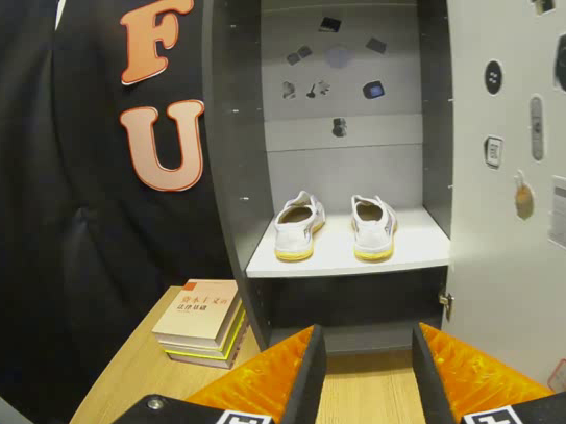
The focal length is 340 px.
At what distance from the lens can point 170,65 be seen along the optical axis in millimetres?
826

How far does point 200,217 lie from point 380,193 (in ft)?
1.701

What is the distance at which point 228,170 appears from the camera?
0.501m

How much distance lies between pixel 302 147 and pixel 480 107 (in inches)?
17.75

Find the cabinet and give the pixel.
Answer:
(334,113)

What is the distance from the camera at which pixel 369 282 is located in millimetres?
762

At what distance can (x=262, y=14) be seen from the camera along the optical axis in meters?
0.646

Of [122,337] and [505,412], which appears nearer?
[505,412]

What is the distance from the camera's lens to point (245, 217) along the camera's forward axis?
0.570 metres

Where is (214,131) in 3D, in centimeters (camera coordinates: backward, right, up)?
(-44.2, -9.6, 12.0)

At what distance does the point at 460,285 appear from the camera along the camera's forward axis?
1.418 feet

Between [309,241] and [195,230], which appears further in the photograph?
[195,230]

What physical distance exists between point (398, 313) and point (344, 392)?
217mm

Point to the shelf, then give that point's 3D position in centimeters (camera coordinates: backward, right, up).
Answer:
[408, 253], at (-51.9, 19.8, -8.0)

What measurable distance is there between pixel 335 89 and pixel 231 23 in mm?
307

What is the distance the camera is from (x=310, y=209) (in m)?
0.616

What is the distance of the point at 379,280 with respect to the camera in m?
0.759

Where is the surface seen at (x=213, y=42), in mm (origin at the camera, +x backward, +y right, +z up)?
(-401, -107, 254)

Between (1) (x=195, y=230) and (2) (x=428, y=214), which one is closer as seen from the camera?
(2) (x=428, y=214)
